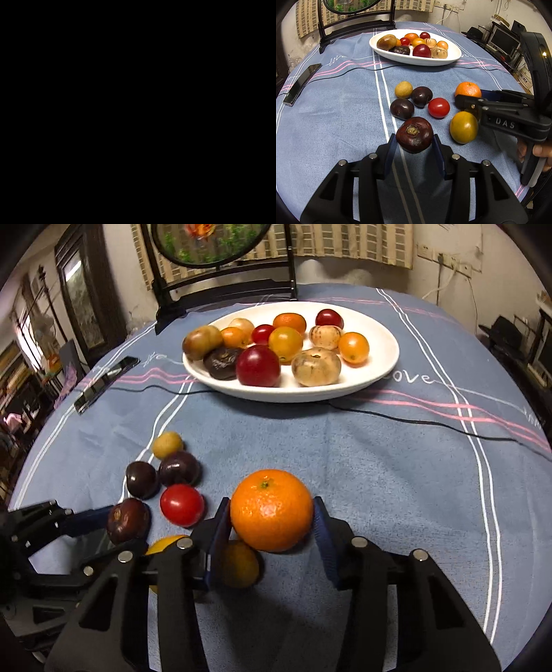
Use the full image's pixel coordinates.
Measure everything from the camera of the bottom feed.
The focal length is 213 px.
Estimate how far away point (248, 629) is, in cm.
8.7
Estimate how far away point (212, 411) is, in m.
0.20
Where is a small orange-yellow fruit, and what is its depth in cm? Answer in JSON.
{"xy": [240, 564], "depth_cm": 9.7}
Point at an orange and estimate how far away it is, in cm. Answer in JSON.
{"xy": [271, 510], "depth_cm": 9.6}
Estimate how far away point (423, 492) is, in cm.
11.9
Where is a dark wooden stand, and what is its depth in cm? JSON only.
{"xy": [224, 289], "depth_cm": 39.5}
